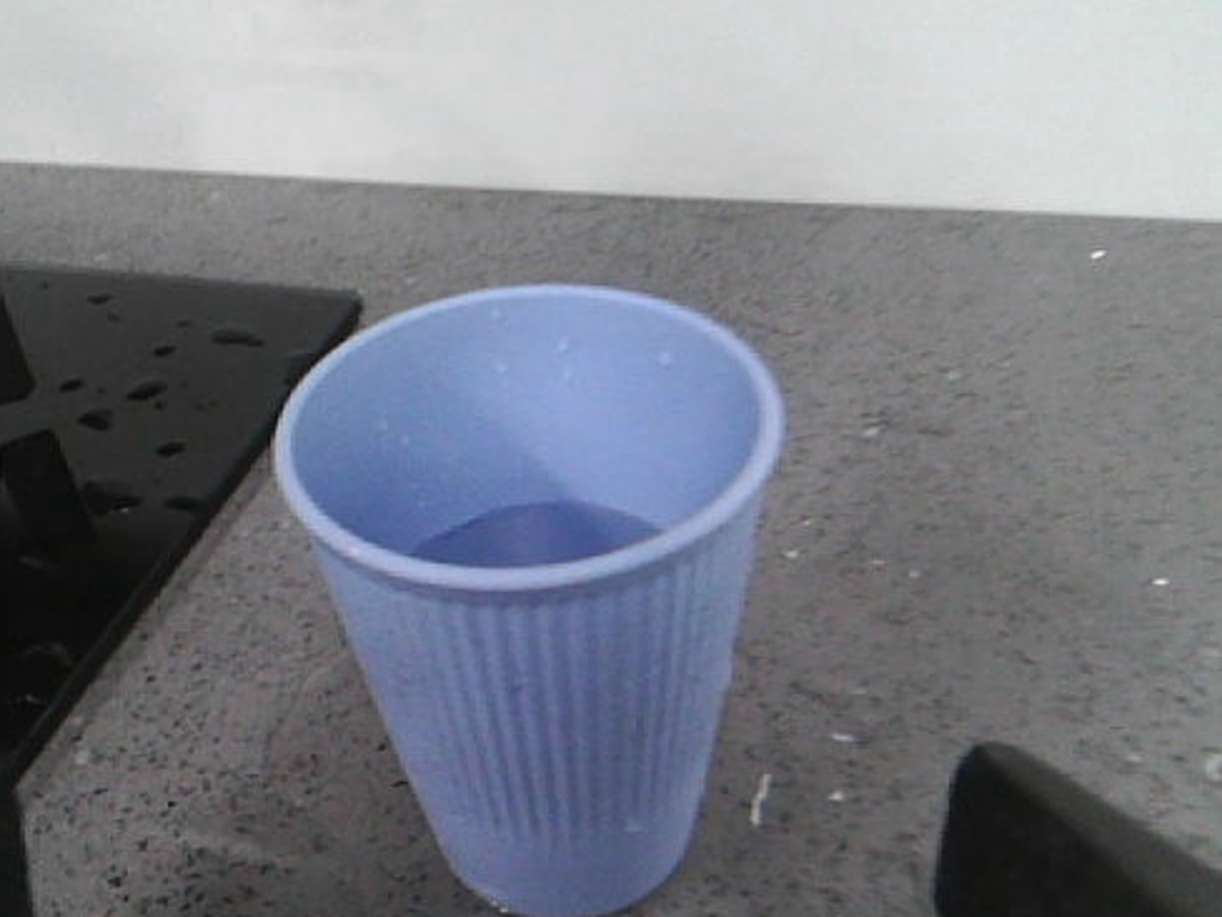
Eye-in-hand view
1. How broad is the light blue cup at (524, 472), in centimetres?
7.0
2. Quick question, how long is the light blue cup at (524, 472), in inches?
4.4
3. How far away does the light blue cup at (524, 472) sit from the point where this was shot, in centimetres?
24.1
